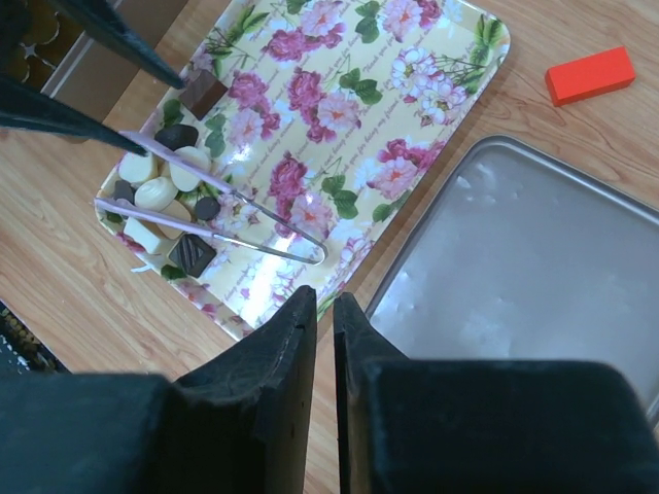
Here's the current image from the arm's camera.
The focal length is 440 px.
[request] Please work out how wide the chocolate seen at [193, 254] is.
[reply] 28mm
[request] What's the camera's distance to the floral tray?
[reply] 339mm
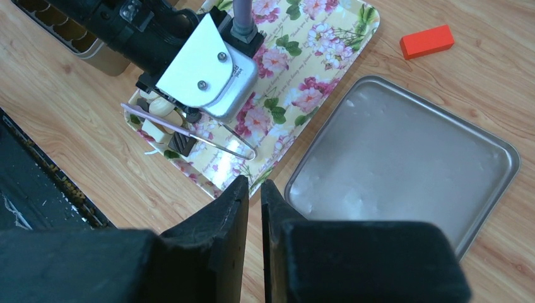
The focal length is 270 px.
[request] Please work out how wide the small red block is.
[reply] 27mm
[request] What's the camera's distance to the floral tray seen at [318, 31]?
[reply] 340mm
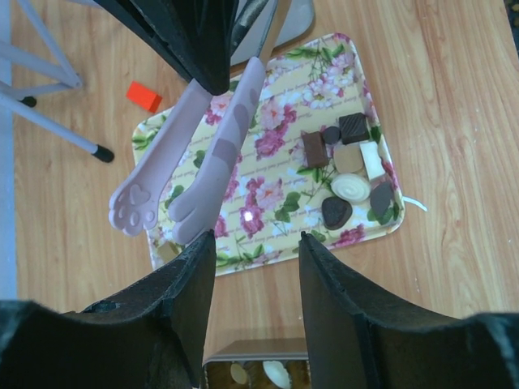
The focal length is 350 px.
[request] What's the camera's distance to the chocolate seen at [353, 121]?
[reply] 342mm
